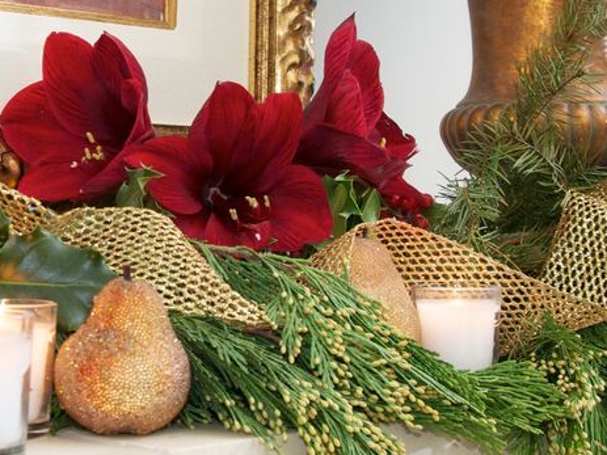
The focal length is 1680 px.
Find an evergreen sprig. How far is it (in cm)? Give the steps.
Pixel: (342, 379)
Endpoints: (177, 329), (540, 426)
Size in the image = sqrt((540 - 177)^2 + (426 - 329)^2) = 376 px
True size ≈ 19.2 cm
Distance = focal length * true size / size in the image = 1680 * 19.2 / 376 = 85.8 cm
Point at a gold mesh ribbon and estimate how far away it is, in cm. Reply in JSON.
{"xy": [573, 258], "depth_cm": 98.8}
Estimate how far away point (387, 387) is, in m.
0.86
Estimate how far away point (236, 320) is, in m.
0.86
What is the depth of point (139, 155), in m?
0.98
